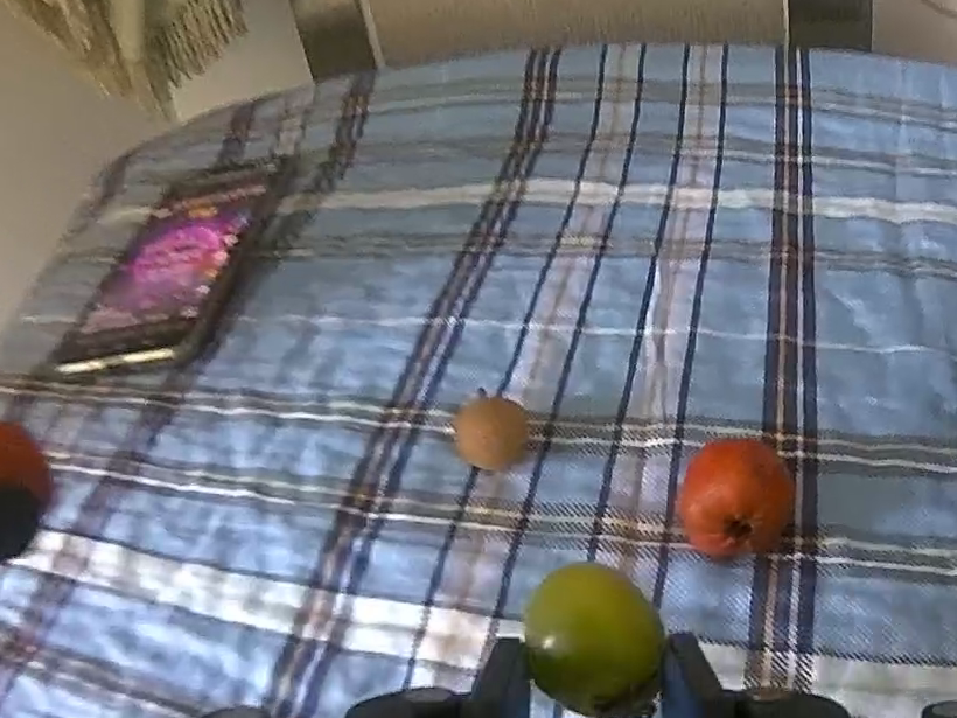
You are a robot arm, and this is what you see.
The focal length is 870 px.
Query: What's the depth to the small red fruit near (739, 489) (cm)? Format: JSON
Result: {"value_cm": 22.2}
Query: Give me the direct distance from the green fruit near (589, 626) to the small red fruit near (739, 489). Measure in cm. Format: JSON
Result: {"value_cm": 9.2}
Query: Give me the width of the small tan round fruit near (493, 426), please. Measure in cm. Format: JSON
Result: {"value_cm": 2.3}
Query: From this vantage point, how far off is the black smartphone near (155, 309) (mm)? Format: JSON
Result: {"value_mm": 354}
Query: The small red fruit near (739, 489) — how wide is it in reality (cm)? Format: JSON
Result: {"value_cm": 3.1}
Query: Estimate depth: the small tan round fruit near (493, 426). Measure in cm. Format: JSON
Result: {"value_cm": 26.1}
